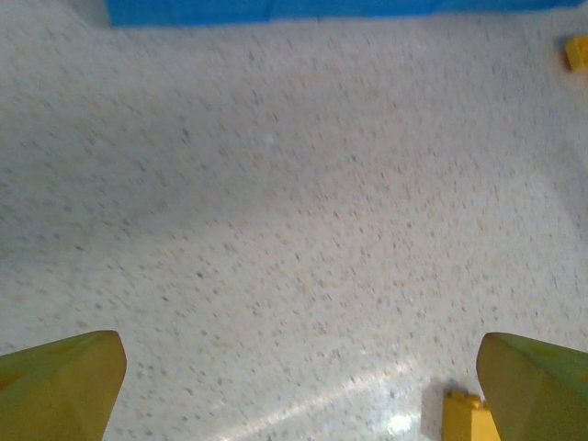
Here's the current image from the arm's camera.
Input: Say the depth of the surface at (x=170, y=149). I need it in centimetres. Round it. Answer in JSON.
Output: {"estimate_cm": 26}
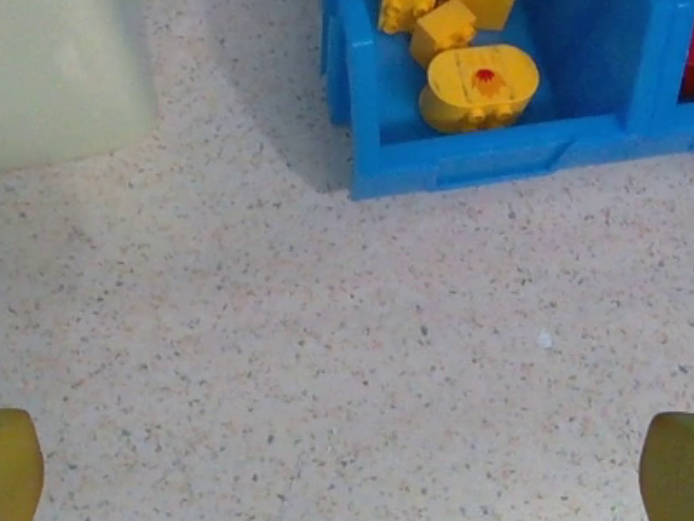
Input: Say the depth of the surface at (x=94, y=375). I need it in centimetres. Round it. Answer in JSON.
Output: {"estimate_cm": 34}
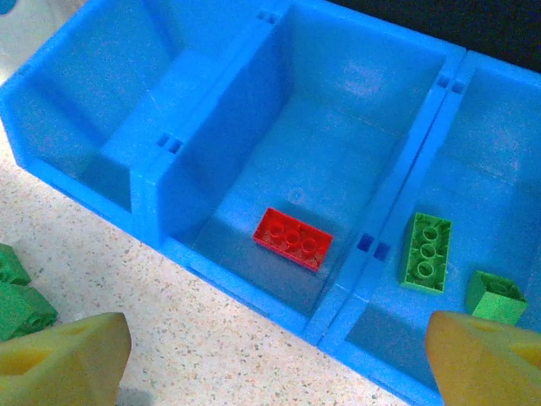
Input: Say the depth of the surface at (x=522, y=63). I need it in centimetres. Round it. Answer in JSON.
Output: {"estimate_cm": 36}
